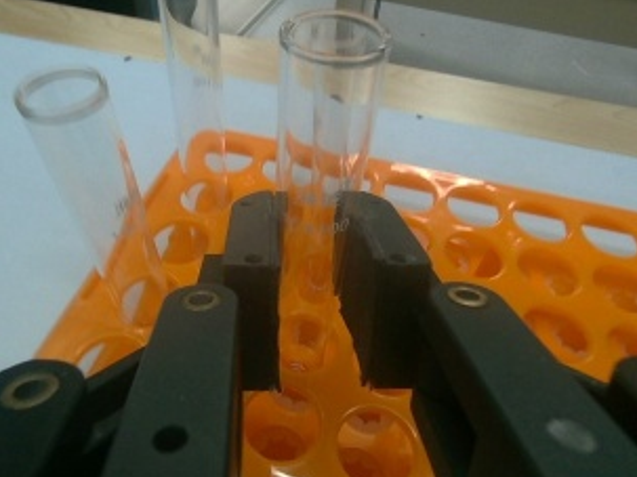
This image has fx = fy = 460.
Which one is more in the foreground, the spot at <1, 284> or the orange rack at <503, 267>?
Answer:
orange rack at <503, 267>
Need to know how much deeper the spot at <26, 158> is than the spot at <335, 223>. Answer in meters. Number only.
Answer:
0.143
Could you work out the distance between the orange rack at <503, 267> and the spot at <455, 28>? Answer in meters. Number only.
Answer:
2.217
